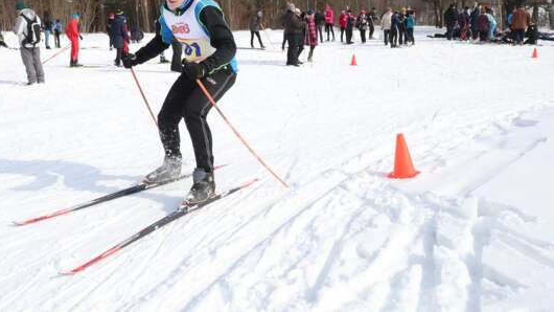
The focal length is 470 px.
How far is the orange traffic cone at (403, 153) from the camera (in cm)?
401.2
